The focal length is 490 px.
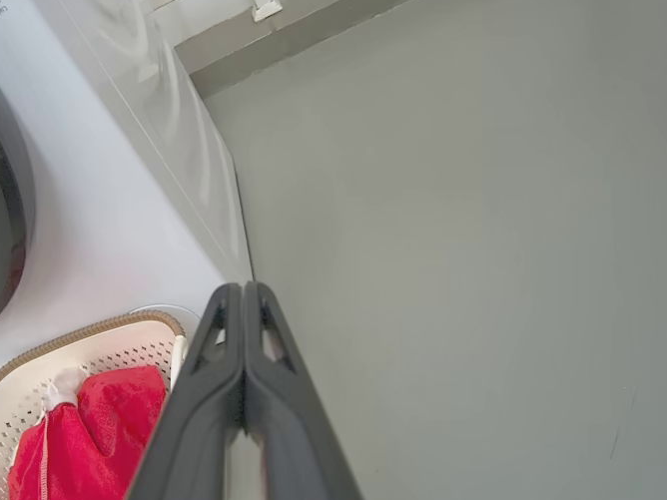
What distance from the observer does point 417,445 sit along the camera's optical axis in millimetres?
478

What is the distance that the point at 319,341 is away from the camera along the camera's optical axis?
0.579 meters

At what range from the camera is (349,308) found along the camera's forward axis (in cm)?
59.7

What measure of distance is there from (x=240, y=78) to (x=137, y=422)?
843 millimetres

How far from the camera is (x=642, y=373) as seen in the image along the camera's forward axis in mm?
468

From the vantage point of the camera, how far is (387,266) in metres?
0.621

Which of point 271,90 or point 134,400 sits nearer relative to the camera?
point 134,400

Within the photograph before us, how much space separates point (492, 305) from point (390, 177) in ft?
0.819

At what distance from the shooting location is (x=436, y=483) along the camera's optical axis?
0.454 meters

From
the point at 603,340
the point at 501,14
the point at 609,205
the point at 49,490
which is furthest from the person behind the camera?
the point at 501,14

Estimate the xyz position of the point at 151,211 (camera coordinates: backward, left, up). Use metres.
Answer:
(-0.441, 0.172, 0.036)

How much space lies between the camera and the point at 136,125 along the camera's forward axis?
1.394 feet

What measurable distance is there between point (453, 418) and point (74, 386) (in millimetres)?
396

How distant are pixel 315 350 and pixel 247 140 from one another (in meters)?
0.493

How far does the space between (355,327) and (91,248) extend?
0.992 ft

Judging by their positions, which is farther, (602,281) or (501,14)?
(501,14)

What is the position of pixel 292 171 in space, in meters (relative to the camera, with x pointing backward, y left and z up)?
(-0.812, 0.070, 0.129)

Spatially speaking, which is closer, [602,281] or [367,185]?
[602,281]

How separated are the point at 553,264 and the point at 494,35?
49.3 centimetres

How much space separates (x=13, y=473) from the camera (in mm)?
457

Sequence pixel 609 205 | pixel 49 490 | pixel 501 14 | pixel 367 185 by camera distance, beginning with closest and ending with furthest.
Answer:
pixel 49 490 < pixel 609 205 < pixel 367 185 < pixel 501 14

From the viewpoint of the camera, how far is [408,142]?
76.2 cm

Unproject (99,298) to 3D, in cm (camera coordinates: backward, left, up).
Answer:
(-50.1, 25.4, -5.6)
